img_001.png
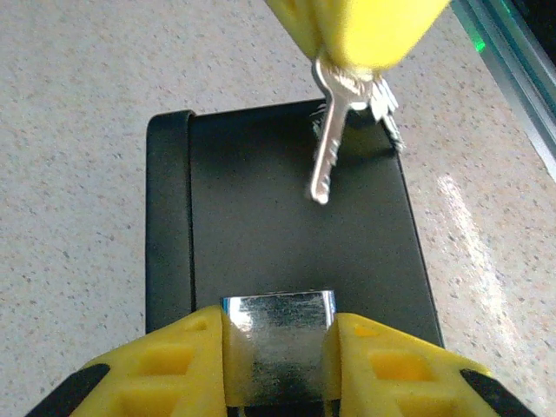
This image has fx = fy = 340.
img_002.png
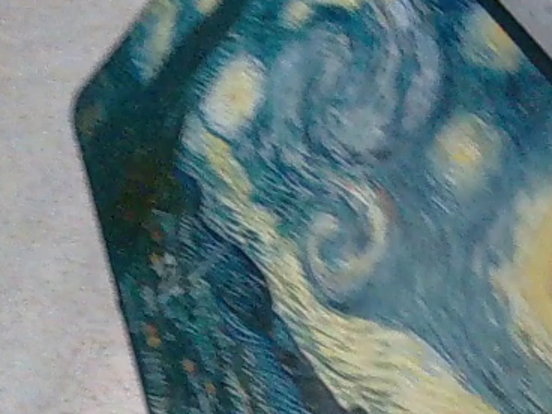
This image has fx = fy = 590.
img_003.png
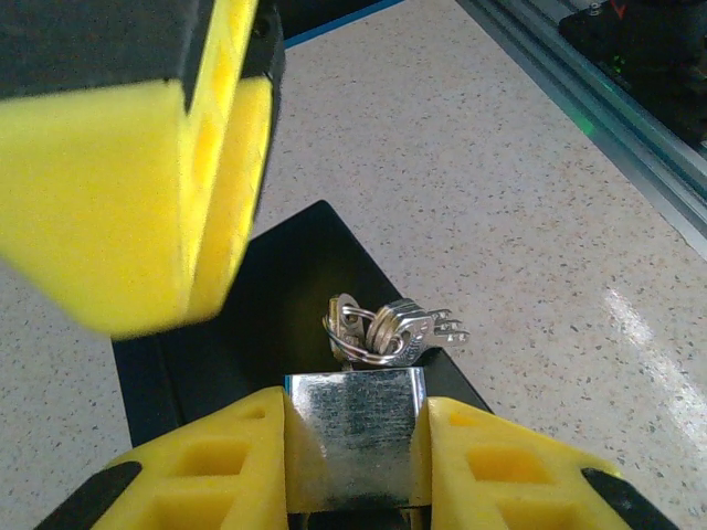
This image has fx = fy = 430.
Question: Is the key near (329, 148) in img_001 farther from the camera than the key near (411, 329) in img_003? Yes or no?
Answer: No.

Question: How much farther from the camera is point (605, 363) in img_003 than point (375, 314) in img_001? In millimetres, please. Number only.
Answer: 162

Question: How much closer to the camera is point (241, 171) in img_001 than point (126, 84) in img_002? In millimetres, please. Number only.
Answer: 165

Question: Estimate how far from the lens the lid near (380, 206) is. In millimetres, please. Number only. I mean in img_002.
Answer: 171

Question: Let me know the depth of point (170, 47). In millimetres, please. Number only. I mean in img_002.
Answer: 265

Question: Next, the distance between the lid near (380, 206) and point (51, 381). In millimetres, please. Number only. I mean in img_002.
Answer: 335

